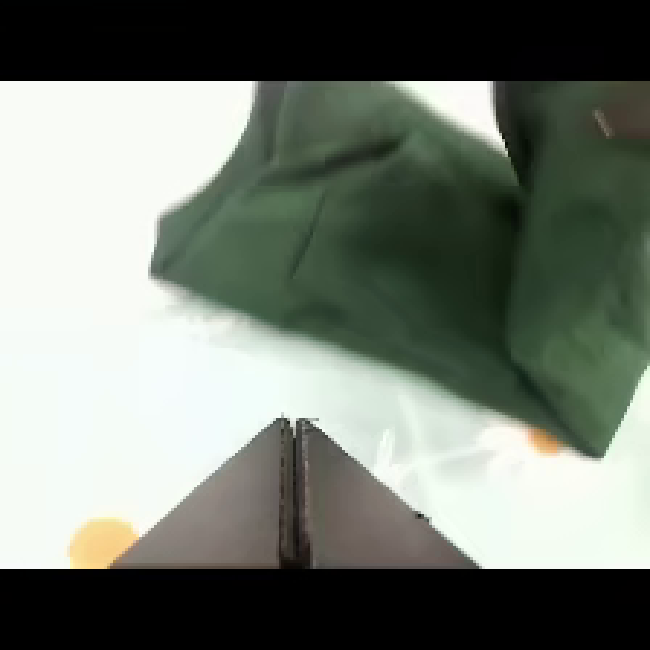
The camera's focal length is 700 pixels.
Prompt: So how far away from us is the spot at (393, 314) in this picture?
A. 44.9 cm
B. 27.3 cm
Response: A. 44.9 cm

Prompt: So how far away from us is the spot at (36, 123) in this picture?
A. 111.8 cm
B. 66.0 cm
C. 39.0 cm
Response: C. 39.0 cm

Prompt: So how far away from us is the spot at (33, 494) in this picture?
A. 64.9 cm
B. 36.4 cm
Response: B. 36.4 cm

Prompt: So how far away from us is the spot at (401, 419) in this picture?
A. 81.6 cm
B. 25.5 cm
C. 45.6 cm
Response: C. 45.6 cm

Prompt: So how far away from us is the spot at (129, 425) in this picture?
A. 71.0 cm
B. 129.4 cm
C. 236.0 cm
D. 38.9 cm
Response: D. 38.9 cm

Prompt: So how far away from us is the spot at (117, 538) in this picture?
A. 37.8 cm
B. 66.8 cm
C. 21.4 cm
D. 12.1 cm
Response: A. 37.8 cm

